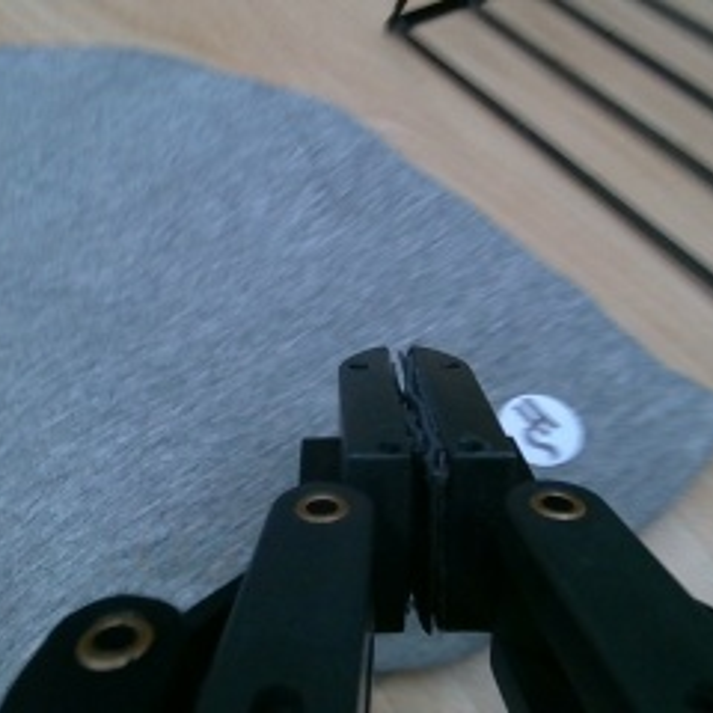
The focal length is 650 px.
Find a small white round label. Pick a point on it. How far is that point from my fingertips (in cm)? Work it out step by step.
Where the fingertips would meet: at (394, 393), depth ≈ 11.2 cm
Small white round label: at (539, 429), depth ≈ 14.4 cm
Forward = object depth - fingertip depth = 14.4 - 11.2 = 3.2 cm
Right of the fingertips ≈ 3.5 cm
Down from the fingertips ≈ 1.0 cm
Total distance = sqrt(forward^2 + right^2 + down^2) = sqrt(3.2^2 + 3.5^2 + 1.0^2) = 4.8 cm
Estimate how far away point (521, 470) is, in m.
0.078
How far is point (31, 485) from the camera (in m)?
0.132
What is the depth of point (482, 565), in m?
0.076
